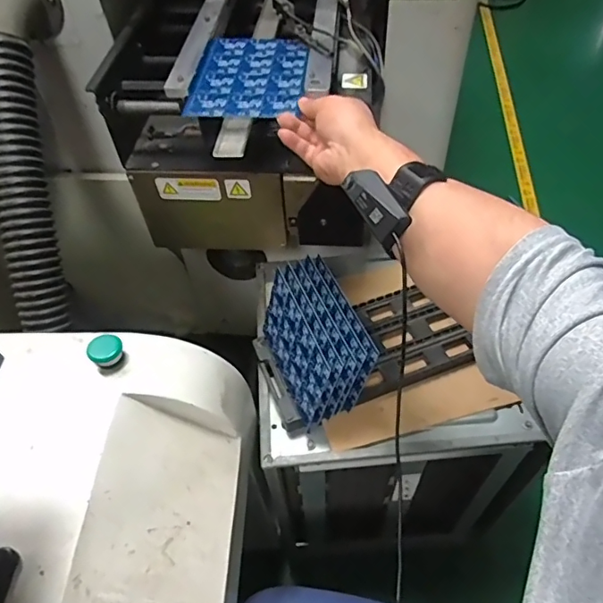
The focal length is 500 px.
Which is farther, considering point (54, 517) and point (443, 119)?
point (443, 119)

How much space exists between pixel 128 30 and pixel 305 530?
1015mm

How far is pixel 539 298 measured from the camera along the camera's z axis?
0.349m

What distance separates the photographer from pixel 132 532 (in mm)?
489

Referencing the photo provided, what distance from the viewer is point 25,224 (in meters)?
0.770

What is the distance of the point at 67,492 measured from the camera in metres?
0.482

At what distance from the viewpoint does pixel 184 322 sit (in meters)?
1.359

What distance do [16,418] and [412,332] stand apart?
558mm

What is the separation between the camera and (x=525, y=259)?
37.2 cm

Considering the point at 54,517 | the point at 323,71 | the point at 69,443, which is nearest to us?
the point at 54,517

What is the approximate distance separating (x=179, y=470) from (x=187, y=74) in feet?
1.572

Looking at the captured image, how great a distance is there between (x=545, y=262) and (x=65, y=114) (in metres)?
0.926

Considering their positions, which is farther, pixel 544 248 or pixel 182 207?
pixel 182 207

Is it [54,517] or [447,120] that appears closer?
[54,517]

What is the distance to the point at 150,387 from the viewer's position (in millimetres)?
568

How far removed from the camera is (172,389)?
1.892 ft

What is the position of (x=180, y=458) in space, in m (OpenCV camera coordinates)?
(-0.138, 0.180, 0.566)

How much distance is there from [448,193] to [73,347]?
452 millimetres

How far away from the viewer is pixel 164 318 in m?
1.351

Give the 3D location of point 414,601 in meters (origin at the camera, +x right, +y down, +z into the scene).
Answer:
(0.250, 0.666, 1.061)

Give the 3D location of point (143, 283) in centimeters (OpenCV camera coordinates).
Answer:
(-39.1, -4.2, 126.8)

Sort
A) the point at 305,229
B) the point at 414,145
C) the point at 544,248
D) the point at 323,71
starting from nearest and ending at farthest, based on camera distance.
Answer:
the point at 544,248 → the point at 323,71 → the point at 305,229 → the point at 414,145

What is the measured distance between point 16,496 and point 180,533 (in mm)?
162
